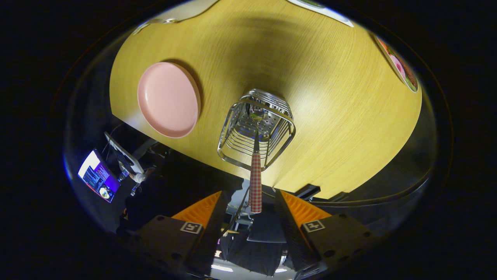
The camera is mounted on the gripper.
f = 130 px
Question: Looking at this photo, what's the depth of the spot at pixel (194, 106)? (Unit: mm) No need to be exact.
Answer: 227 mm

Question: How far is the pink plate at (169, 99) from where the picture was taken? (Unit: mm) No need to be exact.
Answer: 228 mm

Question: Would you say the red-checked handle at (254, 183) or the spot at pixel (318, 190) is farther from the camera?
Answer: the spot at pixel (318, 190)

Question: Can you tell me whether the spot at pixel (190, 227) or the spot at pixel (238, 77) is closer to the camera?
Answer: the spot at pixel (190, 227)

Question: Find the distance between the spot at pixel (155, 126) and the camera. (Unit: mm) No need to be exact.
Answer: 273 mm

